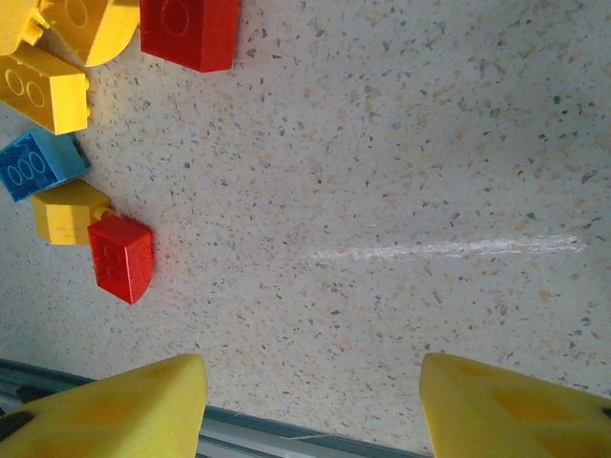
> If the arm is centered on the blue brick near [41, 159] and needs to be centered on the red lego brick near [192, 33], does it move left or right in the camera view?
right
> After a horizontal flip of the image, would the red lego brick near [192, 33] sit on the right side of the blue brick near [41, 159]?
no
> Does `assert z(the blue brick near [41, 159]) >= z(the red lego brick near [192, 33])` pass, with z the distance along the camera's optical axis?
yes
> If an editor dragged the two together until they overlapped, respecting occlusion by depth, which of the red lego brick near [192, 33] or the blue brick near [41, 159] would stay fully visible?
the red lego brick
